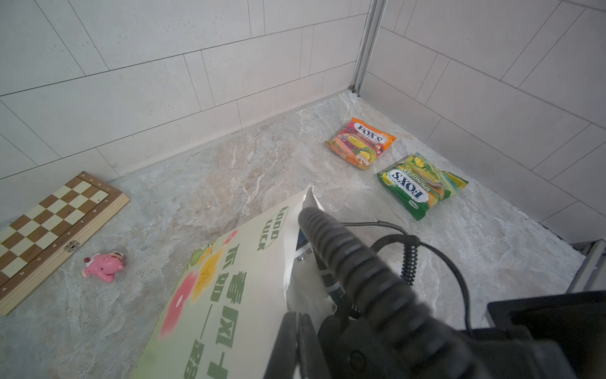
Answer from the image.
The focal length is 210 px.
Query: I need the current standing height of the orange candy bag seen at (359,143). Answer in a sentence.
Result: As it sits, the orange candy bag seen at (359,143) is 1.4 inches tall.
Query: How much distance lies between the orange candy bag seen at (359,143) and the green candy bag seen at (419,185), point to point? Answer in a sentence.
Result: The real-world distance between the orange candy bag seen at (359,143) and the green candy bag seen at (419,185) is approximately 6.7 inches.
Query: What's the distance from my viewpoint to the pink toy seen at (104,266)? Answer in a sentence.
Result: By my estimate, the pink toy seen at (104,266) is 14.0 inches from the camera.
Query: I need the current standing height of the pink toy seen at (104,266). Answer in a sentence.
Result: As it sits, the pink toy seen at (104,266) is 1.5 inches tall.
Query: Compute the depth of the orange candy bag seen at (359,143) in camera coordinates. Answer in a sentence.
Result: The orange candy bag seen at (359,143) sits 21.5 inches from the camera.
